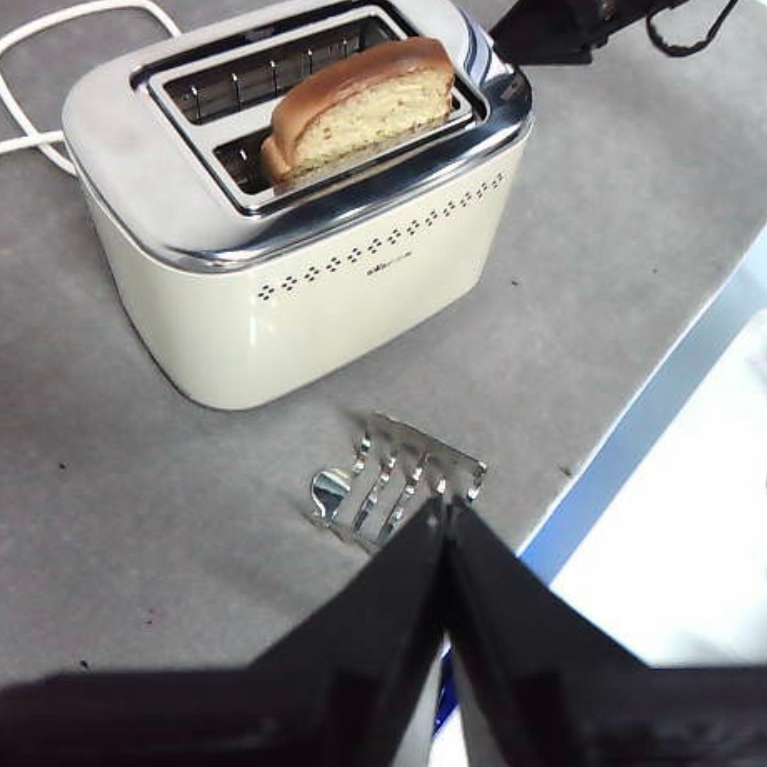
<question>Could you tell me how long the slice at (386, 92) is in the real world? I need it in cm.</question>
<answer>~10cm</answer>
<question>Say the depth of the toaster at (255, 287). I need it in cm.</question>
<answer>~38cm</answer>
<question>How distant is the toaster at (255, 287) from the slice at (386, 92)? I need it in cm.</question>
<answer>~12cm</answer>
